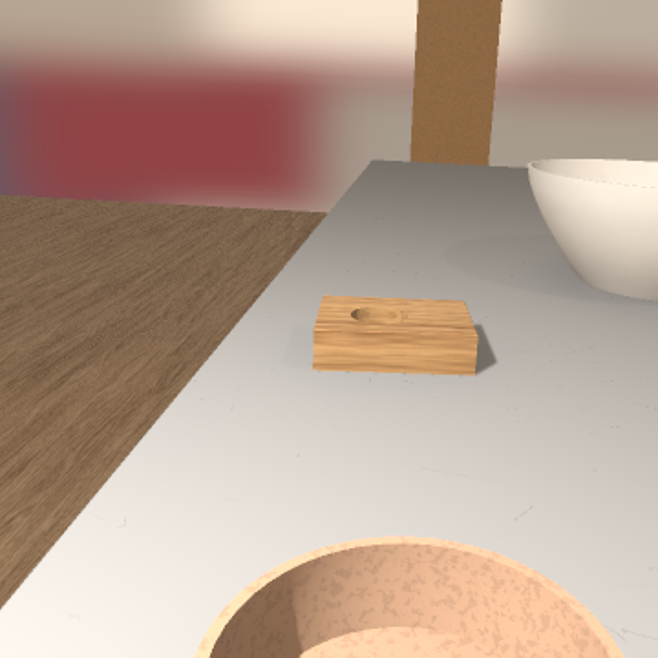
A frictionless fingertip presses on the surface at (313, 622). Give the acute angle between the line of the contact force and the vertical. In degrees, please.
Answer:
Approximately 79°.
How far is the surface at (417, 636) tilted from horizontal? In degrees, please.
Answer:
Approximately 2°.
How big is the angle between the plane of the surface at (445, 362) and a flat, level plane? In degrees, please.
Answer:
Approximately 90°.
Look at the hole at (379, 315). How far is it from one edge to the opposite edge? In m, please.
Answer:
Approximately 0.028 m.
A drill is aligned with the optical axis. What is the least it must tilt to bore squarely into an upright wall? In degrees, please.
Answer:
Approximately 19°.
